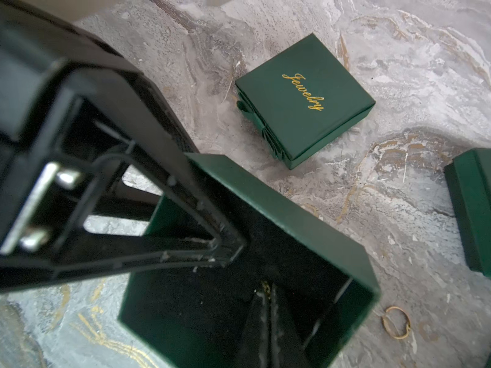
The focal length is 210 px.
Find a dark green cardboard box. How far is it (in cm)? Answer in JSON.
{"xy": [303, 101], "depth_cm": 17.0}
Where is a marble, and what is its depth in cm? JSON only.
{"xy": [466, 69], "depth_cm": 21.5}
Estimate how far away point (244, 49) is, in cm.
23.1
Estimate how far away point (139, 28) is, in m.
0.25
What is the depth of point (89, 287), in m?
0.17
